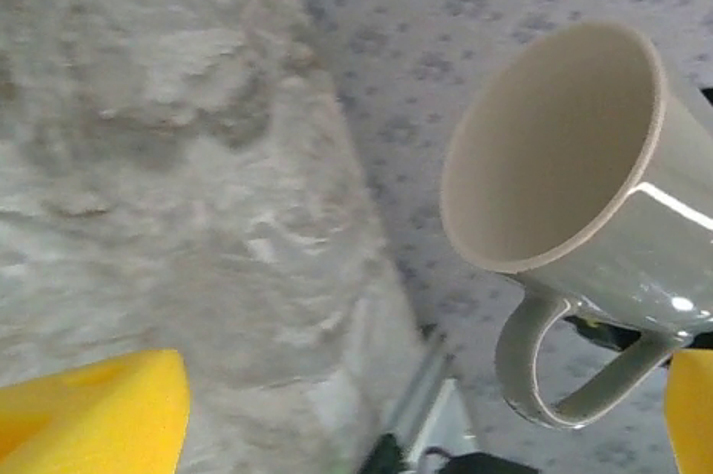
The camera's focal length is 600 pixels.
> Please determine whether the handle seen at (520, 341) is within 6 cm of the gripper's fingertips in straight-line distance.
No
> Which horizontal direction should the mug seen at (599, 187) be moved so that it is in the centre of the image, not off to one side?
Left
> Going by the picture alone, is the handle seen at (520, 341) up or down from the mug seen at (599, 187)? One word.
Down
